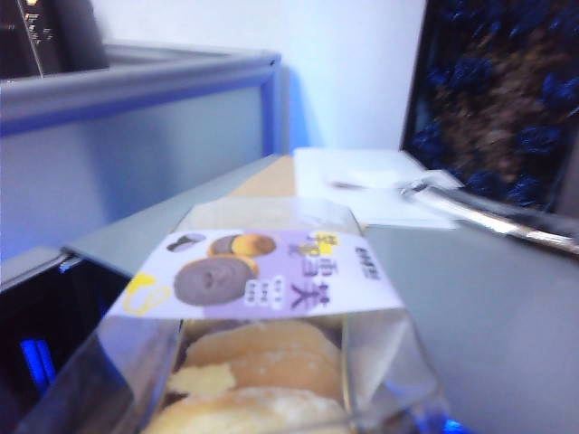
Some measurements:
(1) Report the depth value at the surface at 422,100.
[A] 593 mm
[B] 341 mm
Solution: [A] 593 mm
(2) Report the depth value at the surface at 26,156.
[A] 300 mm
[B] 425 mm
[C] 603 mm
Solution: [B] 425 mm
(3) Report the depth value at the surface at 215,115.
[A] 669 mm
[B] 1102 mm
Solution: [A] 669 mm
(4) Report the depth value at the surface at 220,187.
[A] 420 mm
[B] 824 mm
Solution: [A] 420 mm
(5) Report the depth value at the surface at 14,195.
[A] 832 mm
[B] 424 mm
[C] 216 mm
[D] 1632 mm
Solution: [B] 424 mm
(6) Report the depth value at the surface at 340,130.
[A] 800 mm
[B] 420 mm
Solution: [A] 800 mm
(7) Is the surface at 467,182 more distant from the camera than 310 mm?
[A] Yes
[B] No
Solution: [A] Yes
